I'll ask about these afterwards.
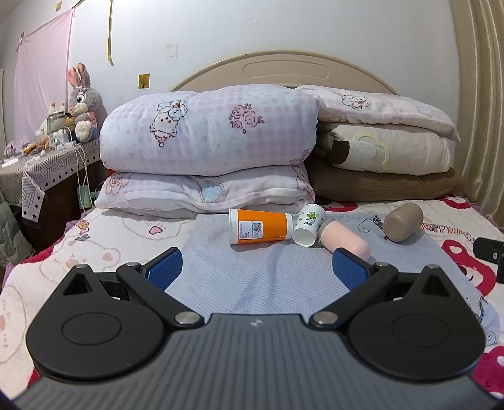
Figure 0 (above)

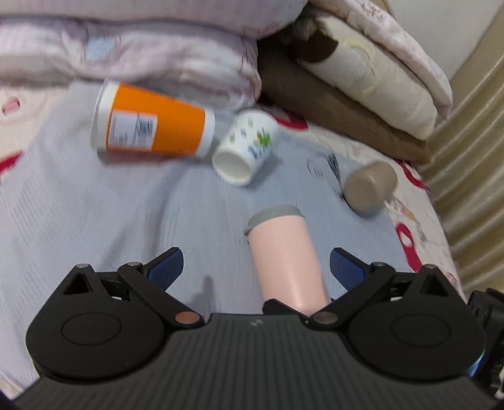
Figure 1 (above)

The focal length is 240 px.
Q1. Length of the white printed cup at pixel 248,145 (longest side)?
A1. 0.107 metres.

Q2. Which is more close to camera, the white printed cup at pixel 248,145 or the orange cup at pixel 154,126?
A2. The orange cup.

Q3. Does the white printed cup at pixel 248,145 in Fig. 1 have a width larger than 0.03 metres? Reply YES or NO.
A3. YES.

